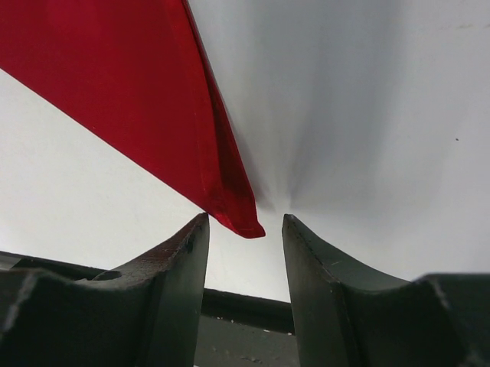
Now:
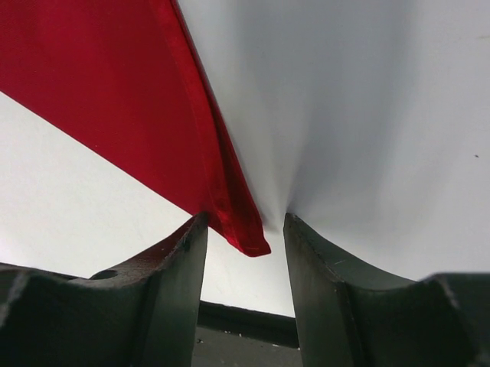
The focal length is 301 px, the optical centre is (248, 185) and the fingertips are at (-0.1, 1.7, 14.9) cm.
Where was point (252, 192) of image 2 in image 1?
[249, 173]
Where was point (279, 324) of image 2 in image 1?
[271, 310]
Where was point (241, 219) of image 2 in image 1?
[236, 203]
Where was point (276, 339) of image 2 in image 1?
[267, 324]
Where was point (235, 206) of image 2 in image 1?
[231, 189]
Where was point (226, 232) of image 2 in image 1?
[221, 216]
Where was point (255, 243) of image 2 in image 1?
[249, 225]
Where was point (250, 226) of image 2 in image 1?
[245, 210]
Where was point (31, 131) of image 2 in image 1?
[32, 114]
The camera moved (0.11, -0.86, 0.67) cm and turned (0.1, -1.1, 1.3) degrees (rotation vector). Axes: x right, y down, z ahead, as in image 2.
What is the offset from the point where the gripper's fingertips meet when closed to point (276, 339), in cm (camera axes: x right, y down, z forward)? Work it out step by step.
Match in image 1: (267, 324)
Lens distortion: small
Corrected for the turn = (267, 324) rotated by (-0.1, 1.1, -1.3) degrees = (276, 324)
Parallax in y = 324 - 339 = -15 px
Pixels from centre = 324 - 185 = 139 px
Depth = (focal length * move down - pixels from centre * move ahead) / parallax = (301 * (-0.86) - 139 * 0.67) / (-15) = (-258.86 - 93.13) / (-15) = -351.99 / (-15) = 23.5 cm
Right of the camera = (x - centre x) * depth / focal length = (276 - 248) * 23.5 / 301 = 2.2 cm
Down from the camera = (y - centre y) * depth / focal length = (339 - 185) * 23.5 / 301 = 12.0 cm
From the fingertips = (right, down, depth) - fingertips = (2.2, 12.0, 23.5) - (-0.1, 1.7, 14.9) = (2.3, 10.3, 8.6) cm
Between the fingers? no
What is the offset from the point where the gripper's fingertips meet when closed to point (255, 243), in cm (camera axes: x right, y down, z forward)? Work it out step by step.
Match in image 1: (249, 225)
Lens distortion: small
Corrected for the turn = (249, 225) rotated by (-0.1, 1.1, -1.3) degrees = (256, 225)
Parallax in y = 225 - 243 = -18 px
Pixels from centre = 225 - 185 = 40 px
Depth = (focal length * move down - pixels from centre * move ahead) / parallax = (301 * (-0.86) - 40 * 0.67) / (-18) = (-258.86 - 26.8) / (-18) = -285.66 / (-18) = 15.9 cm
Right of the camera = (x - centre x) * depth / focal length = (255 - 248) * 15.9 / 301 = 0.4 cm
Down from the camera = (y - centre y) * depth / focal length = (243 - 185) * 15.9 / 301 = 3.1 cm
From the fingertips = (right, down, depth) - fingertips = (0.4, 3.1, 15.9) - (-0.1, 1.7, 14.9) = (0.5, 1.4, 1.0) cm
Between the fingers? maybe
